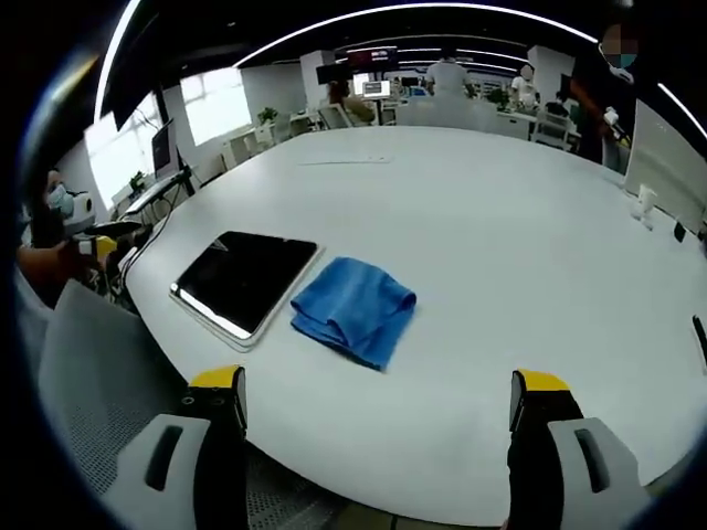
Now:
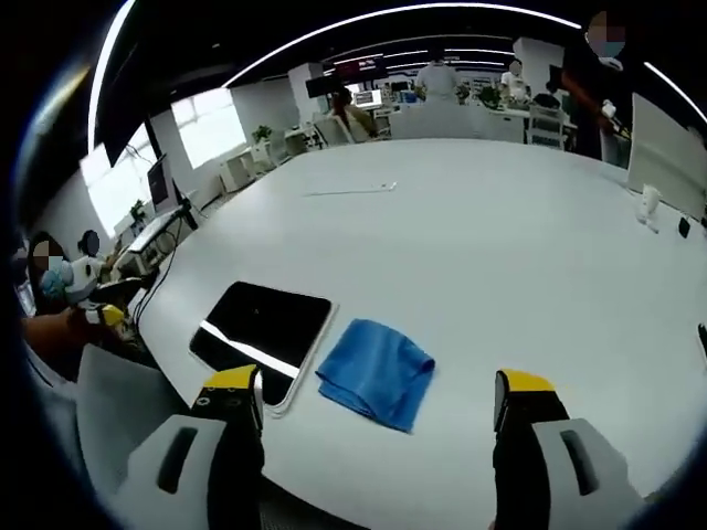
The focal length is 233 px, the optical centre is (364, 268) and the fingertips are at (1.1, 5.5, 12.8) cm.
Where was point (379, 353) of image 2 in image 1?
[357, 287]
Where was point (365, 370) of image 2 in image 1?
[340, 301]
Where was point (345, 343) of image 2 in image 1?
[324, 278]
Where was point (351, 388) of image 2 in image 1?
[324, 318]
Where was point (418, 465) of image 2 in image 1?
[392, 413]
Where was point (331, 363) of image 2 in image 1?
[308, 295]
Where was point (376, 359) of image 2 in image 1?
[353, 292]
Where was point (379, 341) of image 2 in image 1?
[359, 276]
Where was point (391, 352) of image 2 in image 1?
[371, 287]
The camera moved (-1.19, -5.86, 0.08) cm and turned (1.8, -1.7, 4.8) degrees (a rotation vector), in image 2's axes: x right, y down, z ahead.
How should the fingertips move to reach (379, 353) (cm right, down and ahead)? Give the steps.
Same point in image 1: (357, 287)
Lens distortion: too large to triangulate
Depth ~ 21.4 cm
Right of the camera ~ 1.4 cm
Down from the camera ~ 8.2 cm
From the fingertips = (right, down, depth) - fingertips = (1.4, 8.2, 21.4) - (1.1, 5.5, 12.8) = (0.3, 2.7, 8.6) cm
If I closed now, would that point be between the fingertips? no
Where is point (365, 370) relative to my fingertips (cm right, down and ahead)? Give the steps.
Same point in image 1: (340, 301)
Lens distortion: too large to triangulate
Depth ~ 20.4 cm
Right of the camera ~ 0.0 cm
Down from the camera ~ 9.6 cm
From the fingertips = (right, down, depth) - fingertips = (0.0, 9.6, 20.4) - (1.1, 5.5, 12.8) = (-1.1, 4.1, 7.6) cm
If I closed now, would that point be between the fingertips? no
